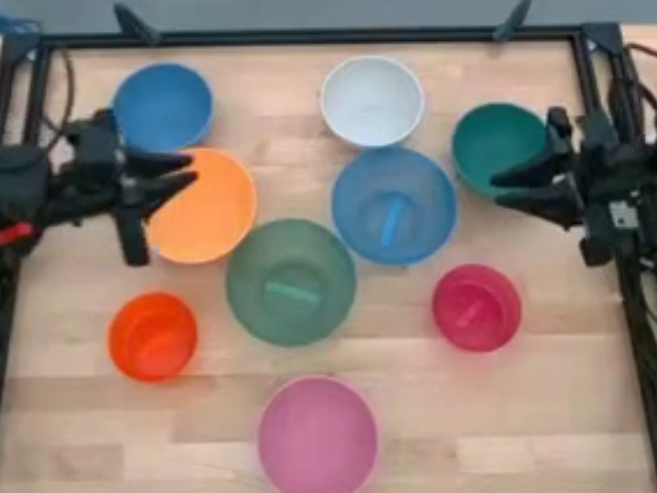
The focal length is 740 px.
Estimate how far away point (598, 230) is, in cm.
70.0
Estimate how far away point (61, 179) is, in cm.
78.7
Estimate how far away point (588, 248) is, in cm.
71.3
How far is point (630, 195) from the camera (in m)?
0.758
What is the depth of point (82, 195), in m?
0.773
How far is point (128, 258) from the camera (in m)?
0.771
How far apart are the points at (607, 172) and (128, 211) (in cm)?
48.0
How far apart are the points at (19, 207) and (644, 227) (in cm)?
74.2
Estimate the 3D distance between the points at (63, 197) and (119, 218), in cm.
6.7
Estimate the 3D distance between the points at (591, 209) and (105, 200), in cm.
49.9
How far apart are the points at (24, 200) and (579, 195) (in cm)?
55.8
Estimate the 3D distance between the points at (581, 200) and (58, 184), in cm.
54.7
